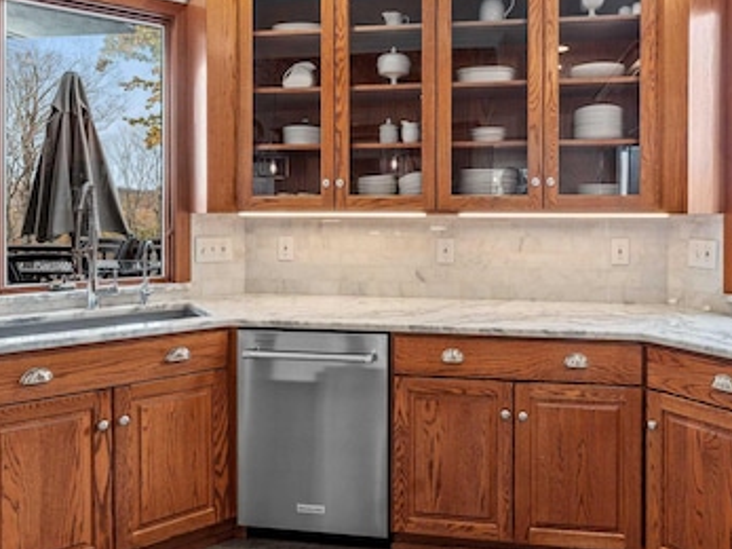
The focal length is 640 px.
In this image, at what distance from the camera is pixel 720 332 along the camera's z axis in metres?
2.13

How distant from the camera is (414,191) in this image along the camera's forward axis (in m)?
2.77

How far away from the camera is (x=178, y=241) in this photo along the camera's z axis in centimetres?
311

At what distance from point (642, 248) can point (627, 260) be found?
9cm

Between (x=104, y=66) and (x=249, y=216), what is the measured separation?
927 millimetres

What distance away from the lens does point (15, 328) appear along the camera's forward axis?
2.65m

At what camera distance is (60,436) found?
225cm

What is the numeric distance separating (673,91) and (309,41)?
1572 mm

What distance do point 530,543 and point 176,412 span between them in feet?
4.57

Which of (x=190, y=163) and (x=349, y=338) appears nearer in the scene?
(x=349, y=338)

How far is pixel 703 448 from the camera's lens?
6.57 feet

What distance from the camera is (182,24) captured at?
9.99 ft

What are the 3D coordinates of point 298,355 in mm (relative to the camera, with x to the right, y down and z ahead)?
(-249, 308, 2514)

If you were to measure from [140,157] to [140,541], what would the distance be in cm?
165

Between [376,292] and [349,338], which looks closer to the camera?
[349,338]

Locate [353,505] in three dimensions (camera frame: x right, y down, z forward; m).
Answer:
(-0.04, 0.88, 2.51)

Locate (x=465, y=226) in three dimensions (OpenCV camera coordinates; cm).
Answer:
(48, -23, 300)

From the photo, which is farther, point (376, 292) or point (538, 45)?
point (376, 292)

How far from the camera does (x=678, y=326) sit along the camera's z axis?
2.25m

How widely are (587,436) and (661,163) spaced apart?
111cm

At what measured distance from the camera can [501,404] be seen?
233 cm
